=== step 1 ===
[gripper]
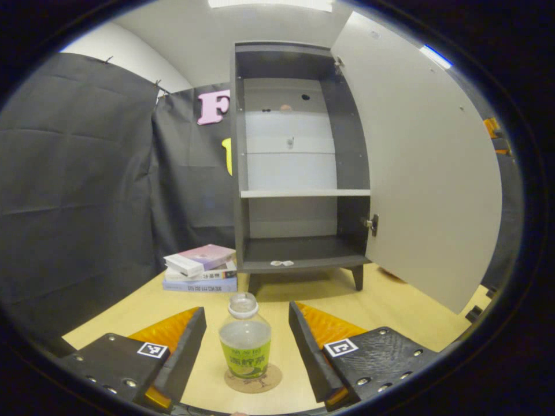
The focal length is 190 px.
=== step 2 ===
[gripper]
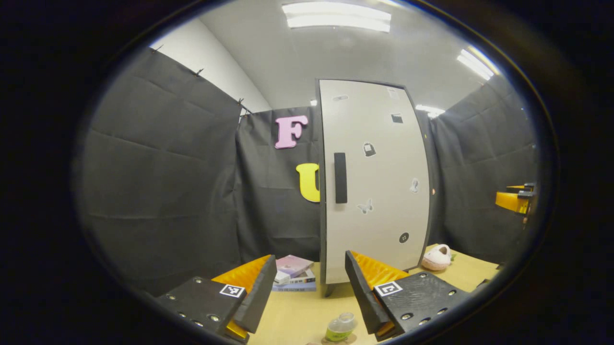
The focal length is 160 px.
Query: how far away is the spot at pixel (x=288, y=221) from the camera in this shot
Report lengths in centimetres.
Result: 104.6
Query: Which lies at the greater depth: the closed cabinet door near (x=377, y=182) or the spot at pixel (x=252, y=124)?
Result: spot at pixel (x=252, y=124)
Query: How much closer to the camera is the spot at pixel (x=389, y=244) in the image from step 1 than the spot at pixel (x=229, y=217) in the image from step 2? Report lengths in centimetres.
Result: 63.9
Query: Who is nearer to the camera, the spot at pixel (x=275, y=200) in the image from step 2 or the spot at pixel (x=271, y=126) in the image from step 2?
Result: spot at pixel (x=275, y=200) in the image from step 2
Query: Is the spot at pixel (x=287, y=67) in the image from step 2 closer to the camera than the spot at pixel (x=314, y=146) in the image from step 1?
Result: No
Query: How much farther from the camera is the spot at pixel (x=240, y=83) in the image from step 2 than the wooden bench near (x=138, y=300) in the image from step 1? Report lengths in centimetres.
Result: 146.2
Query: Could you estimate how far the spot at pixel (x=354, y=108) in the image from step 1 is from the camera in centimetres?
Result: 48.6
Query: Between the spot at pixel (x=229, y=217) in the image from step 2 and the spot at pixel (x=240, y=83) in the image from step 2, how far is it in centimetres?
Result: 217.5
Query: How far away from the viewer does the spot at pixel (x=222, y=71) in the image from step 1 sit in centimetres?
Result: 215.6
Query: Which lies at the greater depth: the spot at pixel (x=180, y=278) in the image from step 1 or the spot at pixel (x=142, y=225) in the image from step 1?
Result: spot at pixel (x=142, y=225) in the image from step 1
